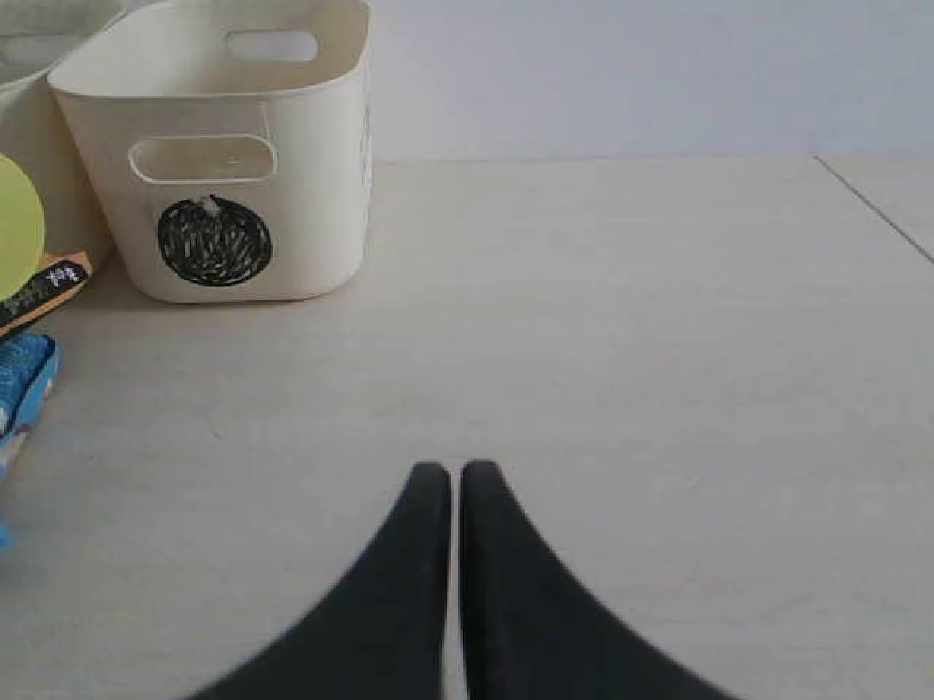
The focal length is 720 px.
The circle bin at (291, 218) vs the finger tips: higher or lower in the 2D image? higher
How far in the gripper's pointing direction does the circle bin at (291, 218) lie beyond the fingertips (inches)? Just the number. 13.0
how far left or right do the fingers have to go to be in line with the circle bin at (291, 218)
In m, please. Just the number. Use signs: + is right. -0.100
